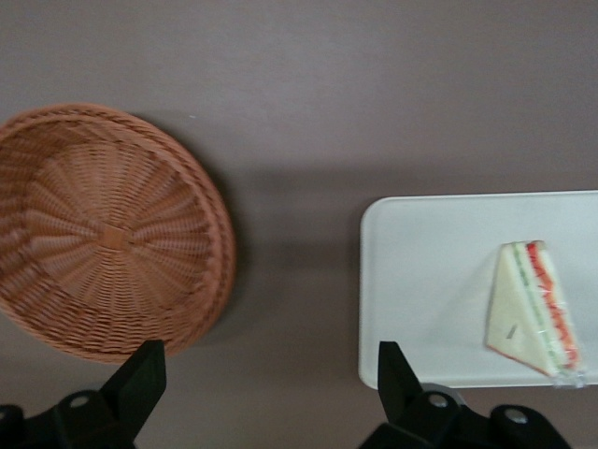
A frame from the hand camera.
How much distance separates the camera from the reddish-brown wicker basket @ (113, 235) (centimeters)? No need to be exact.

Around 42 centimeters.

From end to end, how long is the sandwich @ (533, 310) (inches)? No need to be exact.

I'd put the sandwich @ (533, 310) at 5 inches.

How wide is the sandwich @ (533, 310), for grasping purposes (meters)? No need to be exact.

It's about 0.10 meters across.

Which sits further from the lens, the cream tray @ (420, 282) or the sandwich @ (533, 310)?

The cream tray is the more distant one.

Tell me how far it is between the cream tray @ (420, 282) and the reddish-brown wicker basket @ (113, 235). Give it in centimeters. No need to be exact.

Roughly 37 centimeters in a straight line.

